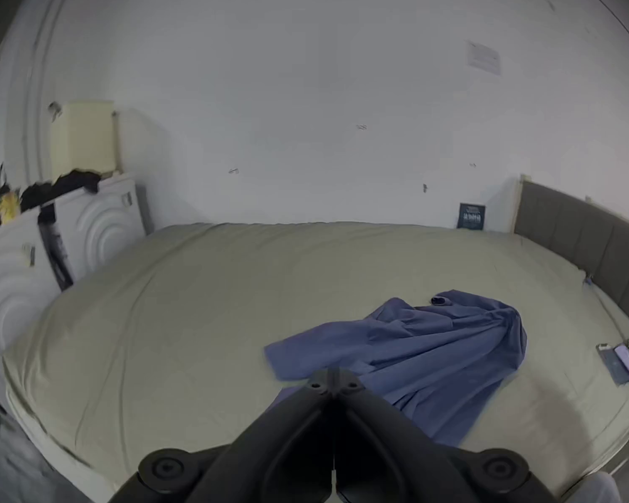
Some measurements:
### Compute the depth of the surface at (161, 158) in camera coordinates. Use inches.
46.2

### Compute the depth of the surface at (421, 189) in camera coordinates. Use inches.
45.0

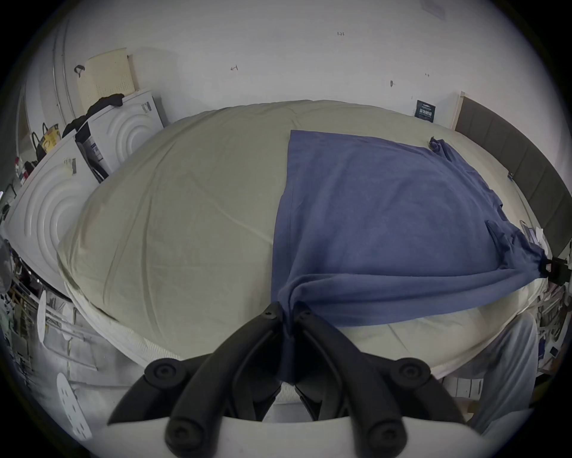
### Compute the depth of the surface at (171, 132) in camera coordinates. Use inches.
24.9

### Compute the depth of the surface at (400, 283) in camera coordinates. Use inches.
5.3

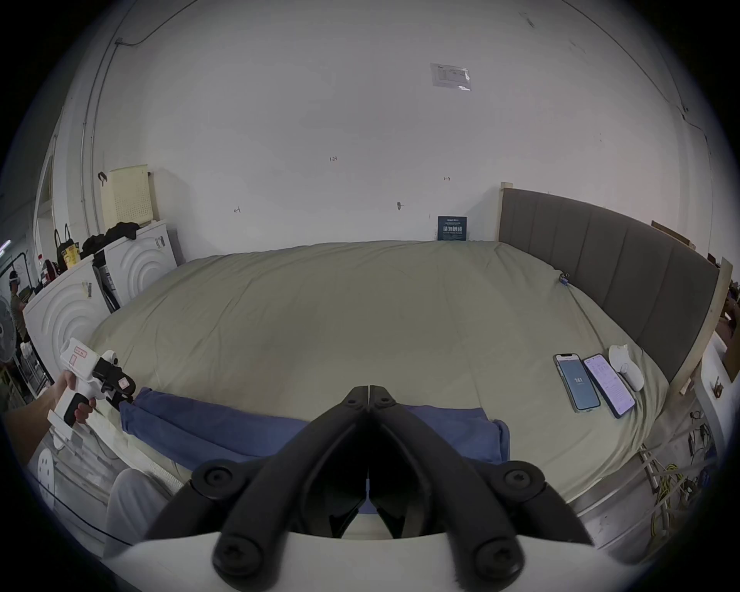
### Compute the depth of the surface at (257, 230) in camera coordinates. Use inches.
48.3

### Compute the depth of the surface at (407, 446) in camera coordinates. Use inches.
2.5

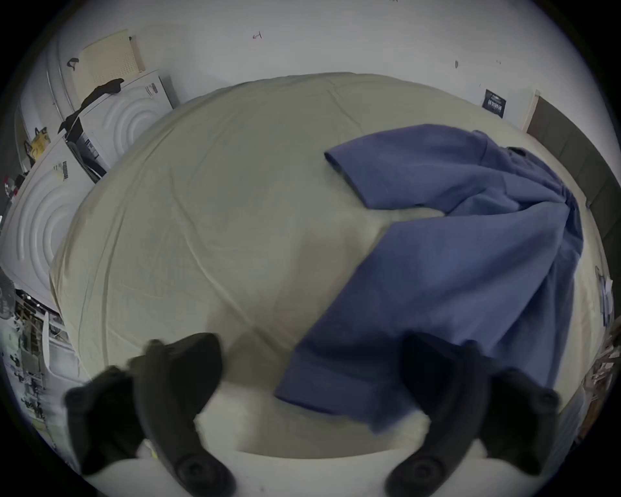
### Compute the depth of the surface at (282, 373) in camera coordinates. Use inches.
3.7

### Compute the depth of the surface at (223, 309) in camera coordinates. Use inches.
4.6

